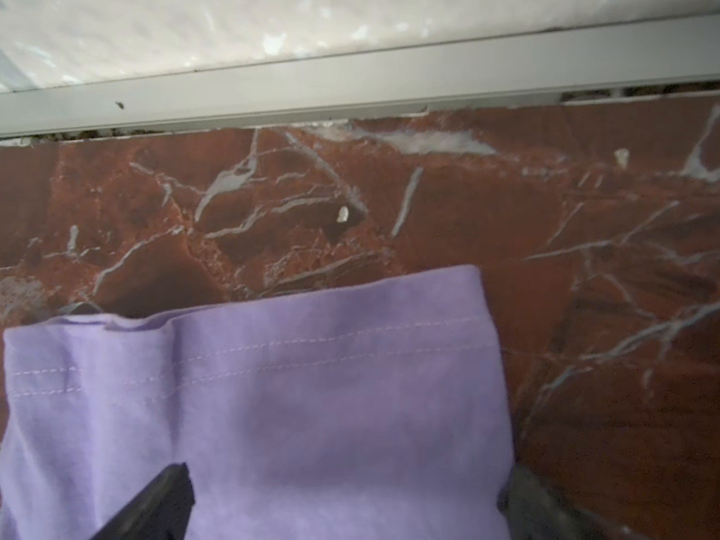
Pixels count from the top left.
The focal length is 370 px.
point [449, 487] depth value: 10.3 cm
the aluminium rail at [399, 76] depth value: 14.0 cm
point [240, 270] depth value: 12.1 cm
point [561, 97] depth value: 12.8 cm
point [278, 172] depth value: 12.3 cm
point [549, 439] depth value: 10.0 cm
